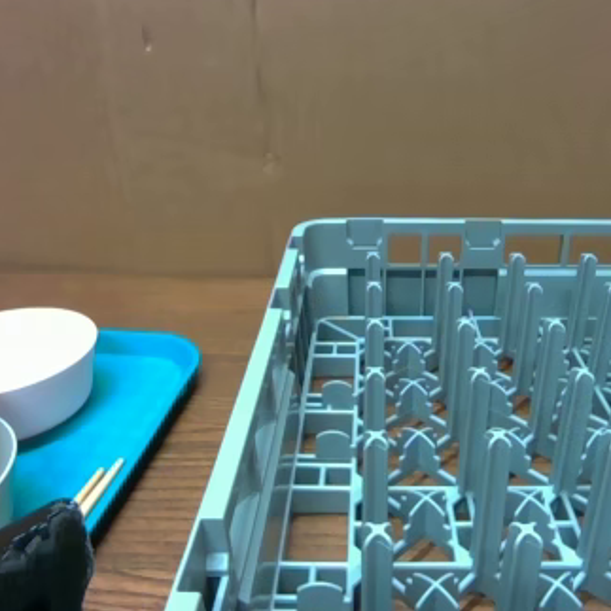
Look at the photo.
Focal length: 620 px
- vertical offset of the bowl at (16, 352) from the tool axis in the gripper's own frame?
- Move 0.139 m down.
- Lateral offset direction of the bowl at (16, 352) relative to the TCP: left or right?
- From what I can see, left.
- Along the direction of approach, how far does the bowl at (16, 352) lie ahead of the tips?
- 0.312 m ahead.
